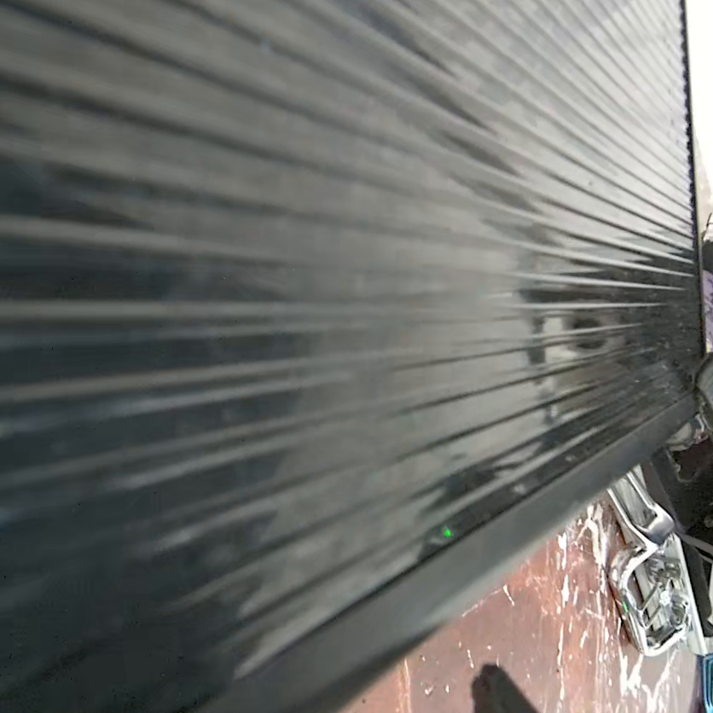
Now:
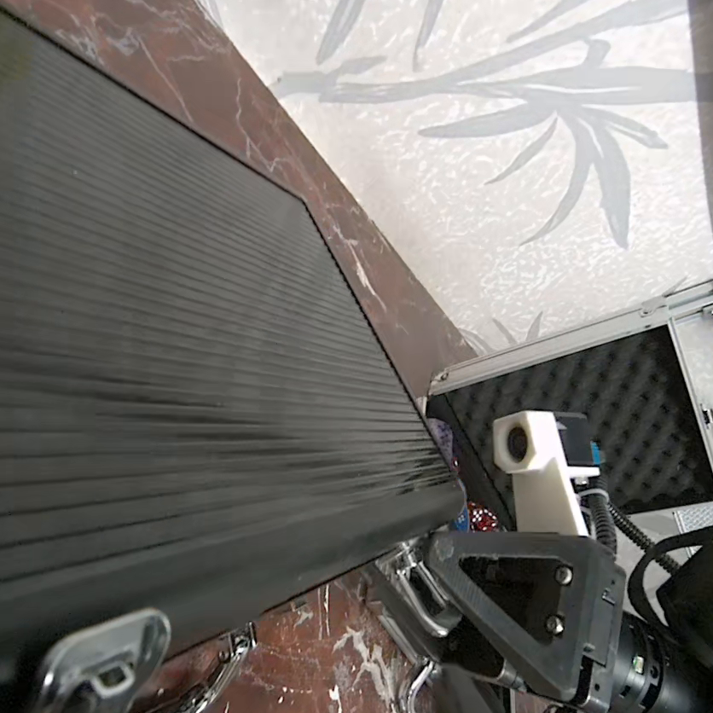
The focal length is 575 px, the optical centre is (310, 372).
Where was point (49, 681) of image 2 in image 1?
moved
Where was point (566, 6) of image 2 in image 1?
out of view
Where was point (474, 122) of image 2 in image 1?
out of view
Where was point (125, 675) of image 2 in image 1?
moved
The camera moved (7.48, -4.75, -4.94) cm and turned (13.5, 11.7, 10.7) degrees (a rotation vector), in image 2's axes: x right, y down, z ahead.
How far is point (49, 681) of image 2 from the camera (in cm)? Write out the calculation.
Same point in image 1: it moved, so can't triangulate
Depth ≈ 8.3 cm
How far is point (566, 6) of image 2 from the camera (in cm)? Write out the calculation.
Same point in image 1: out of view, so can't triangulate
Depth ≈ 51.8 cm
